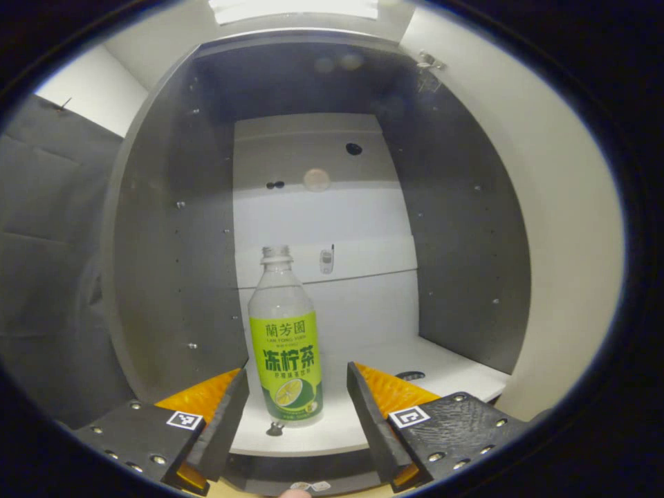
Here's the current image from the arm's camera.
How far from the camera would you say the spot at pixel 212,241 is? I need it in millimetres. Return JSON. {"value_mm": 284}
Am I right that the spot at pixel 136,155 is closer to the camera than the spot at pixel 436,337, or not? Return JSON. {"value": true}
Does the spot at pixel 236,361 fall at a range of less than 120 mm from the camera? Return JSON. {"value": false}
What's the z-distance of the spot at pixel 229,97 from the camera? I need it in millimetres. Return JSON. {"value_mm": 338}
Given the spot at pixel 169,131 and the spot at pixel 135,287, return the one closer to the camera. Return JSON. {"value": "spot at pixel 135,287"}
